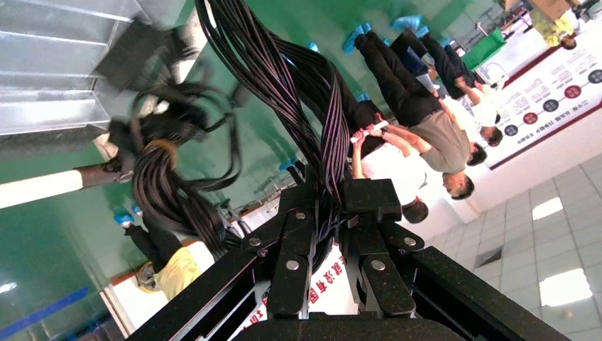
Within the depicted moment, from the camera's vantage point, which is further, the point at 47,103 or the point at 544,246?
the point at 544,246

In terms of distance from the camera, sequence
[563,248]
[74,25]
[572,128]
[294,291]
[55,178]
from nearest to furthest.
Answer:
1. [294,291]
2. [74,25]
3. [55,178]
4. [563,248]
5. [572,128]

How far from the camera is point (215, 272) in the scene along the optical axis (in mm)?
91

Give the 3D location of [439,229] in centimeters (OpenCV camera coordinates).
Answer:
(291.4, 119.2, 657.4)

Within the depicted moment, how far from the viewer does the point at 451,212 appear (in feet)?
20.91

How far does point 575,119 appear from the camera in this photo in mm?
5172

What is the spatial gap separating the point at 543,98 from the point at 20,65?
22.458 feet

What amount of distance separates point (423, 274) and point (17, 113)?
0.43 m

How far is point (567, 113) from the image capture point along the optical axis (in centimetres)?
520.6

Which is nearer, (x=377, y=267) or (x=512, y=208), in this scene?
(x=377, y=267)

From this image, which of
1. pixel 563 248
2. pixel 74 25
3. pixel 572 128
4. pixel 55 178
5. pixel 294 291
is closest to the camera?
pixel 294 291

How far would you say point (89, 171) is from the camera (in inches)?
16.31

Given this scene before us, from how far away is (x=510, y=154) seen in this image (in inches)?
226.90

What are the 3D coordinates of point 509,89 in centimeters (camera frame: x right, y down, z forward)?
(375.4, -152.8, 558.4)

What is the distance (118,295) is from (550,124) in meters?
7.20

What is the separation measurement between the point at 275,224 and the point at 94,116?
37.1cm

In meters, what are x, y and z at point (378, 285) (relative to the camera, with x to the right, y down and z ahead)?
(0.021, 0.031, 0.085)

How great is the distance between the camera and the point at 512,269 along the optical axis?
13.433ft

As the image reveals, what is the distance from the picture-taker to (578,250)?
3632mm

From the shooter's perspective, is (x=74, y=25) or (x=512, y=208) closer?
(x=74, y=25)

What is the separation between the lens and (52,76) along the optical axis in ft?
1.08

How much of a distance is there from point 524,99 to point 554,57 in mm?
749

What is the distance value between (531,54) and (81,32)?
6.46m
